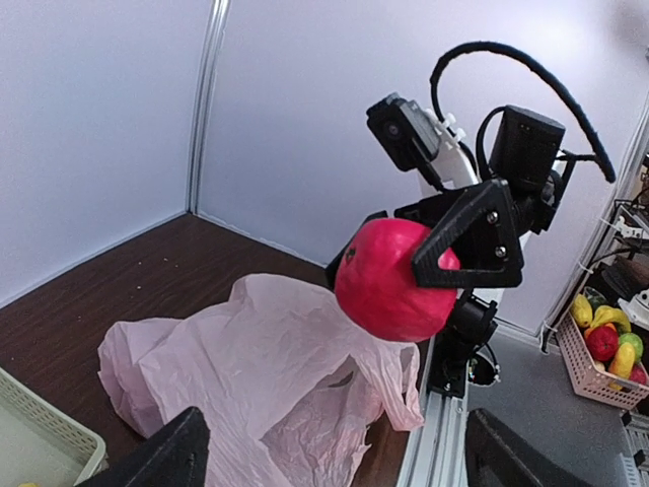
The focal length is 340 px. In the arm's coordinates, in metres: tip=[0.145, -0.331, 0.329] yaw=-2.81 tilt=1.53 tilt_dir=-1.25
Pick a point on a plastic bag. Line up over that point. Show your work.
Plastic bag: pixel (289, 383)
Spot straight below the gripper: below the picture
Gap right in the picture ≈ -0.011 m
Gap up in the picture ≈ 0.119 m
Picture right, in the arm's axes = (cos(yaw), sin(yaw)) = (cos(-2.81), sin(-2.81)) = (-0.946, -0.326)
Picture up, in the arm's axes = (-sin(yaw), cos(yaw)) = (0.326, -0.946)
Move = gap right × picture right + gap up × picture up = -0.011 × (-0.946, -0.326) + 0.119 × (0.326, -0.946) = (0.049, -0.109) m
Goal = tip + move = (0.145, -0.331) + (0.049, -0.109) = (0.194, -0.440) m
Length of the move = √(0.049² + (-0.109)²) = 0.120 m
Lined up to begin with (within 0.02 m)? 0.120 ≥ 0.02, so no
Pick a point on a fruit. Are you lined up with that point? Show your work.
Fruit: pixel (377, 291)
Spot straight below the gripper: below the picture
Gap right in the picture ≈ 0.023 m
Gap up in the picture ≈ 0.091 m
Picture right, in the arm's axes = (cos(yaw), sin(yaw)) = (cos(-2.81), sin(-2.81)) = (-0.946, -0.326)
Picture up, in the arm's axes = (-sin(yaw), cos(yaw)) = (0.326, -0.946)
Move = gap right × picture right + gap up × picture up = 0.023 × (-0.946, -0.326) + 0.091 × (0.326, -0.946) = (0.008, -0.094) m
Goal = tip + move = (0.145, -0.331) + (0.008, -0.094) = (0.153, -0.425) m
Length of the move = √(0.008² + (-0.094)²) = 0.094 m
Lined up (within 0.02 m)? 0.094 ≥ 0.02, so no
